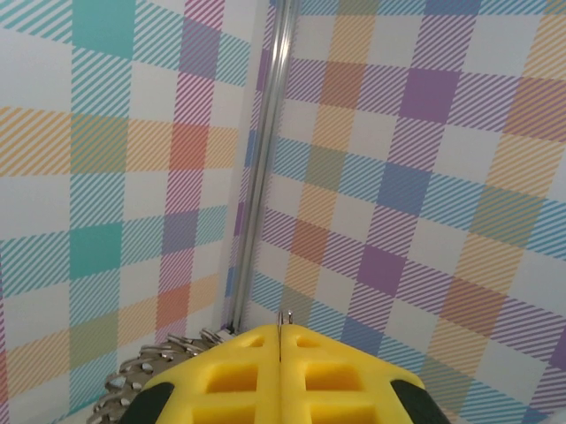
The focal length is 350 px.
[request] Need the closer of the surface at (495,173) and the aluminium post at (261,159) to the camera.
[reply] The surface at (495,173).
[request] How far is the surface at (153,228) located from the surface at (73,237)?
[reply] ~0.146 meters.
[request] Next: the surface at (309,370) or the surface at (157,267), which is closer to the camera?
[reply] The surface at (309,370).
